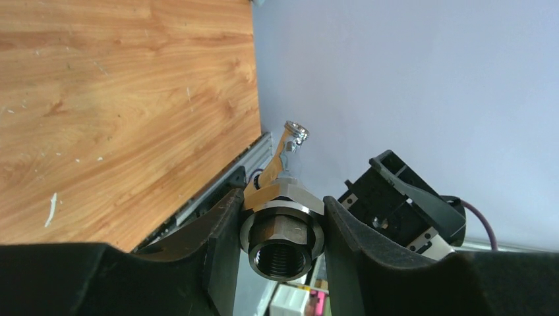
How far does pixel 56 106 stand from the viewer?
0.909 ft

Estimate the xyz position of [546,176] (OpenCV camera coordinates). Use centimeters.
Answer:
(64.0, 3.7, 68.5)

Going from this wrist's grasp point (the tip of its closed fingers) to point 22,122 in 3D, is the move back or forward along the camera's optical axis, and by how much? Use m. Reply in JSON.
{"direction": "forward", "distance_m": 0.102}

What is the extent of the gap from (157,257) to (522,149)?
0.871m

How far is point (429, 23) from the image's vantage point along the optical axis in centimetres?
63.5

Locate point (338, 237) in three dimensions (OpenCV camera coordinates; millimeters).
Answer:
(16, 23, 85)

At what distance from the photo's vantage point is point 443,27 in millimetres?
630

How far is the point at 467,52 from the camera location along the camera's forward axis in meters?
0.635

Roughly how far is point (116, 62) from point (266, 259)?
13.02 inches

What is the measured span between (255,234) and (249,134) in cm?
61.7

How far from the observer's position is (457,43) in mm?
634

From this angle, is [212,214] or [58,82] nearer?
[212,214]

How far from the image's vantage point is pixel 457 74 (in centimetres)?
65.9

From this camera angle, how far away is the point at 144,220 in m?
0.404

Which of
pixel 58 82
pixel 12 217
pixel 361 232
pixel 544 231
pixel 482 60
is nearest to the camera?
pixel 361 232

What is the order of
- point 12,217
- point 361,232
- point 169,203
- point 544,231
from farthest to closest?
1. point 544,231
2. point 169,203
3. point 12,217
4. point 361,232

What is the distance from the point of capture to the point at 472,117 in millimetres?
684

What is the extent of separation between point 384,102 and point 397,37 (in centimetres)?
15.5

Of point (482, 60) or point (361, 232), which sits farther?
point (482, 60)

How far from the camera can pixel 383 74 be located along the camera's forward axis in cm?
70.8

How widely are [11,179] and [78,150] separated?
0.064 metres

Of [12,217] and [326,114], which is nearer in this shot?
[12,217]

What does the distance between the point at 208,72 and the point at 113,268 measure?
1.746 ft

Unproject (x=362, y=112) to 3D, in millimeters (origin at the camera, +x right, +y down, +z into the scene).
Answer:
(210, -130, 761)

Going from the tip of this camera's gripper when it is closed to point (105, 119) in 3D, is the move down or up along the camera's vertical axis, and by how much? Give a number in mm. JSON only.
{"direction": "up", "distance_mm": 67}

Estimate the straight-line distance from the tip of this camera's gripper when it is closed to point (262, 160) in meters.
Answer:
0.678

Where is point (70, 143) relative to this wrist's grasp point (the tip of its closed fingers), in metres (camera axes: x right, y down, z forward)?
(-0.223, -0.037, 0.145)
